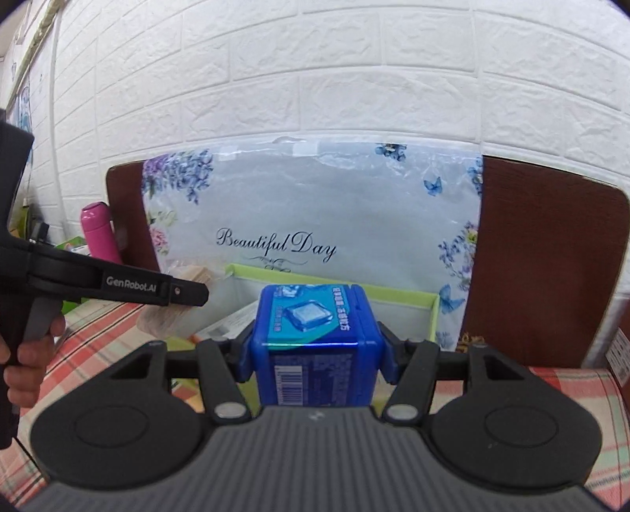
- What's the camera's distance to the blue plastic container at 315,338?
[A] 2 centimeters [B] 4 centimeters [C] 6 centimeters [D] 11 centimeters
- [D]
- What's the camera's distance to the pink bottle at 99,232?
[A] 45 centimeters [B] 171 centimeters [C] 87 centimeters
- [A]
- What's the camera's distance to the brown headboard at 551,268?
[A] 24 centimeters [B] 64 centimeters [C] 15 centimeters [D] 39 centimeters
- [A]
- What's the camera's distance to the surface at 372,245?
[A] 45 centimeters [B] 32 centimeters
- [B]
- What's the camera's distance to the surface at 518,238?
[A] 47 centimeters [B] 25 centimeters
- [B]
